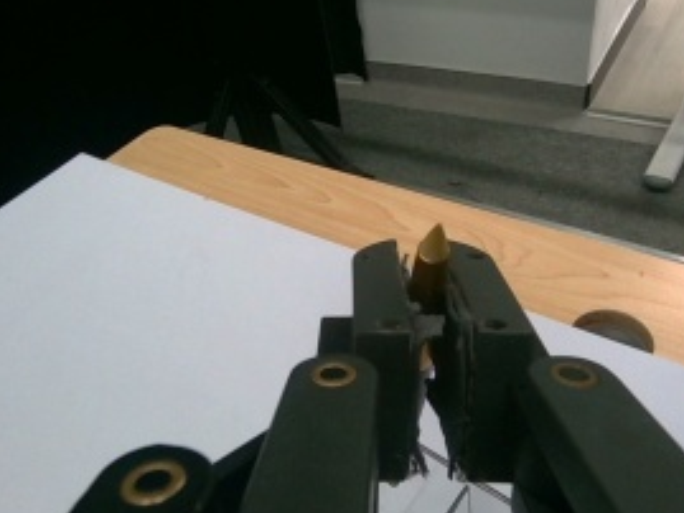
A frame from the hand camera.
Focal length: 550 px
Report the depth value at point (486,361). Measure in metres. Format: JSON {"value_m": 0.077}
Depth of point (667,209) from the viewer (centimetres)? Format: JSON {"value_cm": 122.9}
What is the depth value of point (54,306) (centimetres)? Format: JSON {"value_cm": 43.5}
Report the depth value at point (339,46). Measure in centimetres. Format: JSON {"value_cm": 190.0}
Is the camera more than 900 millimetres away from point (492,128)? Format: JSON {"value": true}
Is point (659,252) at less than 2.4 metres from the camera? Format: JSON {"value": true}
